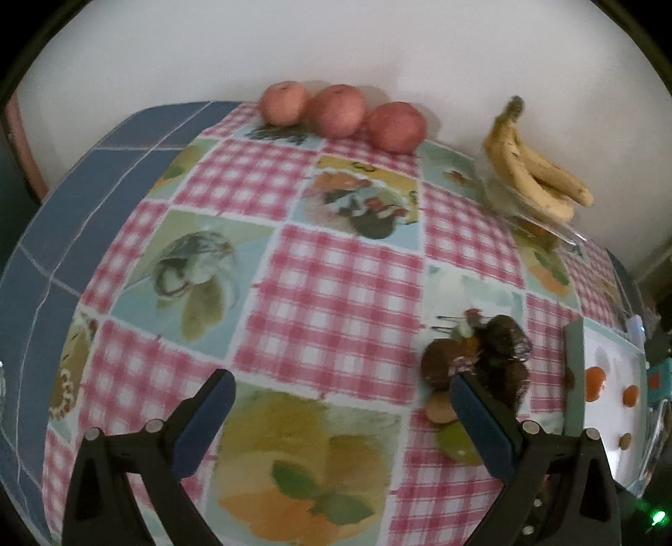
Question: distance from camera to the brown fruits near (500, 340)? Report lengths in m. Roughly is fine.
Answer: 0.17 metres

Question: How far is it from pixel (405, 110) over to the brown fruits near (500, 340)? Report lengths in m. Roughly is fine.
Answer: 0.28 metres

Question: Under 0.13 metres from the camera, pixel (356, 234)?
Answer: Nope

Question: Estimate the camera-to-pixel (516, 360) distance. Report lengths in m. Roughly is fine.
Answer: 0.16 metres

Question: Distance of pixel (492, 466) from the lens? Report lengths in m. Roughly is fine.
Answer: 0.06 metres

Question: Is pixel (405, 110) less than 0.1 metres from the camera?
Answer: Nope

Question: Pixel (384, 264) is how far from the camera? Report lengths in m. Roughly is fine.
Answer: 0.21 metres

